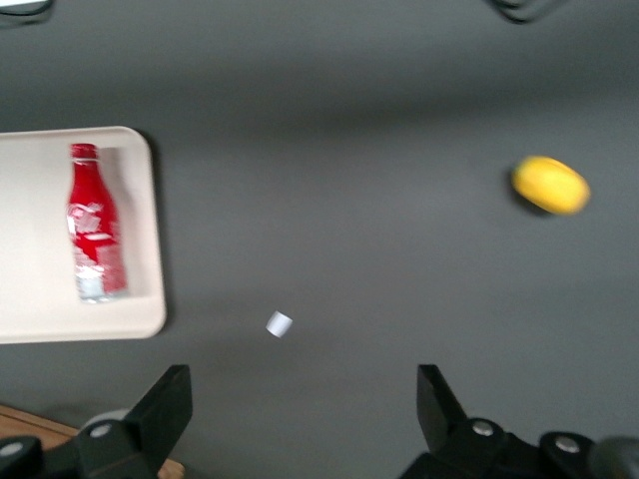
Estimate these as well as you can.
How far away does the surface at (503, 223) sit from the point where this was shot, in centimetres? 48.7 centimetres, roughly.
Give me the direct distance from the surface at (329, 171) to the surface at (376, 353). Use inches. Roughly 9.6 inches.
